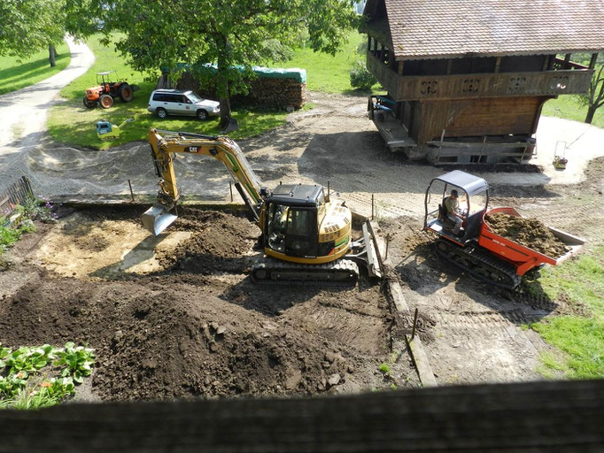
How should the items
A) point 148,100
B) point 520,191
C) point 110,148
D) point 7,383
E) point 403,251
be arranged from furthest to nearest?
point 148,100
point 110,148
point 520,191
point 403,251
point 7,383

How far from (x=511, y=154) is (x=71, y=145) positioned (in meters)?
20.6

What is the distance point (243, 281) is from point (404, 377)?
5114mm

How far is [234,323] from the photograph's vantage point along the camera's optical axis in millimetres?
9414

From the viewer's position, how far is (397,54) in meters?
17.5

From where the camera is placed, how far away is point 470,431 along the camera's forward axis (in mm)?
1827

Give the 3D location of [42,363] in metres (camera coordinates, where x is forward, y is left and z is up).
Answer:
(8.73, 5.11, -2.69)

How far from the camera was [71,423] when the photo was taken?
1963 mm

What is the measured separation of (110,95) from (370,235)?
72.6ft

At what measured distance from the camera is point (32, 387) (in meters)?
8.23

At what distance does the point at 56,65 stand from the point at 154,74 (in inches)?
1108

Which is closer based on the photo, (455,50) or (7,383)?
(7,383)

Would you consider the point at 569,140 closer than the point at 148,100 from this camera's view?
Yes

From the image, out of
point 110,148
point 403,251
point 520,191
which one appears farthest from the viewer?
point 110,148

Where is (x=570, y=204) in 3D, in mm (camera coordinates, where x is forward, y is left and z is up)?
(16141, -9780, 789)

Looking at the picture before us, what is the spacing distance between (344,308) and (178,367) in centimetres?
420

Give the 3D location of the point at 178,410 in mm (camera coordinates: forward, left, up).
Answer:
(1994, 555, -826)

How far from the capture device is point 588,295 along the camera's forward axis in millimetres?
11117

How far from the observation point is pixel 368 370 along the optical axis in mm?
8789

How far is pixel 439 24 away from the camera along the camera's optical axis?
61.2ft

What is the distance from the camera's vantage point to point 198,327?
8984 mm

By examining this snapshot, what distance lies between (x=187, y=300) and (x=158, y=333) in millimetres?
1133

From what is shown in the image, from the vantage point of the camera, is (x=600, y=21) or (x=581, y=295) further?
(x=600, y=21)
